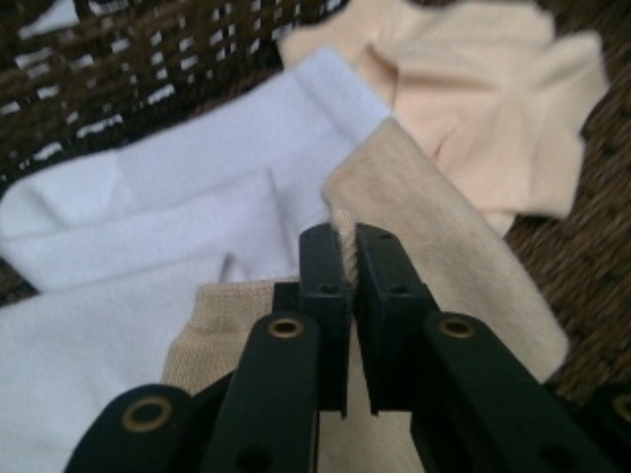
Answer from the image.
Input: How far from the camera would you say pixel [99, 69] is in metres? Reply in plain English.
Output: Pixel [99, 69] is at a depth of 0.149 metres.
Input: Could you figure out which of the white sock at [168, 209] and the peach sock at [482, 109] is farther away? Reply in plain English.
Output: Between the peach sock at [482, 109] and the white sock at [168, 209], the one that lies farther from the camera is the peach sock.
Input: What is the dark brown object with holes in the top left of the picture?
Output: A woven basket
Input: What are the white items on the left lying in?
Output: The white items are lying in a brown woven basket.
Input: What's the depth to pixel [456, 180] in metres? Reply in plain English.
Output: The camera is separated from pixel [456, 180] by 0.166 metres.
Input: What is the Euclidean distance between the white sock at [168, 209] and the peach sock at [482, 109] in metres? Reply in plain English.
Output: In the real scene, the white sock at [168, 209] and the peach sock at [482, 109] are separated by 0.126 metres, point to point.
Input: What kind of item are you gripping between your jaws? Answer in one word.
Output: Sock
